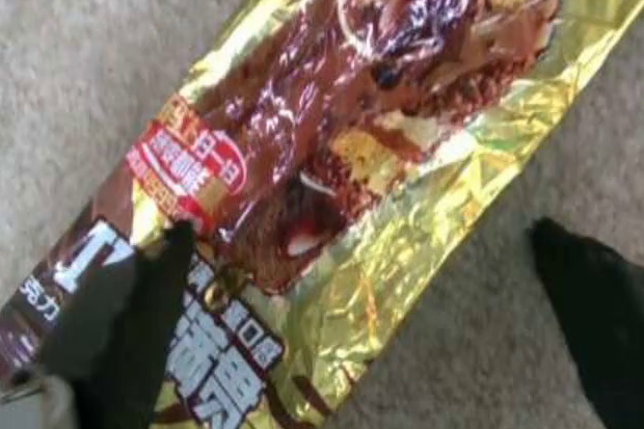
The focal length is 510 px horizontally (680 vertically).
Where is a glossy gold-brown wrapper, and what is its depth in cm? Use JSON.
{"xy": [426, 26], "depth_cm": 11.4}
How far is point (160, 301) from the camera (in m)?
0.103
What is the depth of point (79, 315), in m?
0.089
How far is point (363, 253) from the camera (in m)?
0.110
